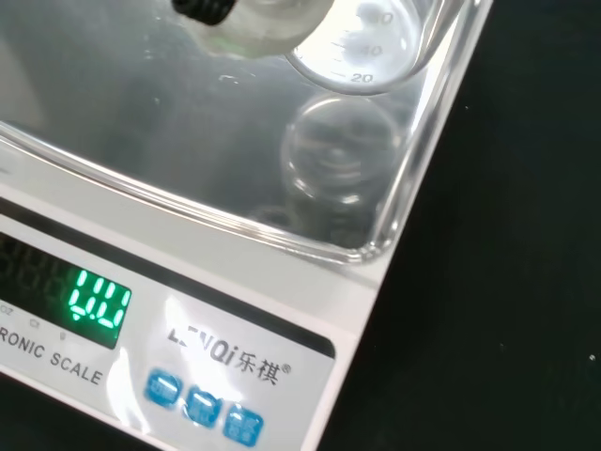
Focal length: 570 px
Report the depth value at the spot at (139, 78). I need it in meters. From where the picture was taken, the spot at (139, 78) is about 0.210 meters away.
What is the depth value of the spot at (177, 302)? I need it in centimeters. Relative to the camera, the spot at (177, 302) sits at a depth of 20.8 centimeters.
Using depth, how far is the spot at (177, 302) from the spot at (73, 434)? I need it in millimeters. The segment joining the spot at (177, 302) and the spot at (73, 434) has a length of 83 millimeters.
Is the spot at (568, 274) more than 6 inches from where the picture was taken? Yes.
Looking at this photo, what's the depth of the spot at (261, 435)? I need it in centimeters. The spot at (261, 435) is at a depth of 20.9 centimeters.
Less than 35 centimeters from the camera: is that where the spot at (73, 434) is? Yes.
